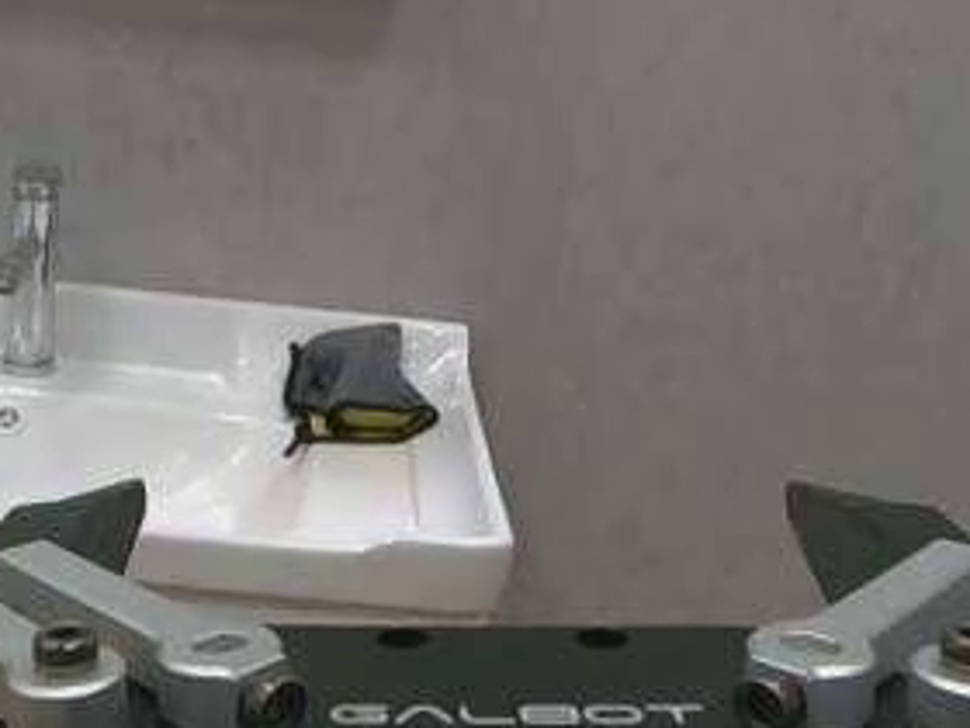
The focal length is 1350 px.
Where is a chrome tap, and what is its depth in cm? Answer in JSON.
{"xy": [22, 275], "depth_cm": 116.8}
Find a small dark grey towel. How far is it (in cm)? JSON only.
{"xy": [344, 393], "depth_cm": 112.8}
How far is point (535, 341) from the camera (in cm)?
128.1
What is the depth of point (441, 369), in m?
1.220
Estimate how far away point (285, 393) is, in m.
1.178
